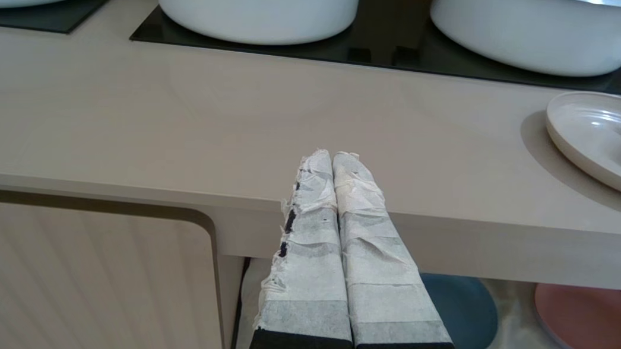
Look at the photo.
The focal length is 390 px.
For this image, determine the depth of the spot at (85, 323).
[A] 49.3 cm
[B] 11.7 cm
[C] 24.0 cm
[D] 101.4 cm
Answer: A
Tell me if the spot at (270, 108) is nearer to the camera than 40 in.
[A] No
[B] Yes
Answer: B
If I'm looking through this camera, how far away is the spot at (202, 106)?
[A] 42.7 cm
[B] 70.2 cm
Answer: A
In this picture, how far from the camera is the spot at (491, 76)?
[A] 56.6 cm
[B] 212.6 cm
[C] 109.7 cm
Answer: A
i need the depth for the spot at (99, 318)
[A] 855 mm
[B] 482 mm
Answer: B
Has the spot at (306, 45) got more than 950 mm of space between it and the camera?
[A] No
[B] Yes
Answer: A
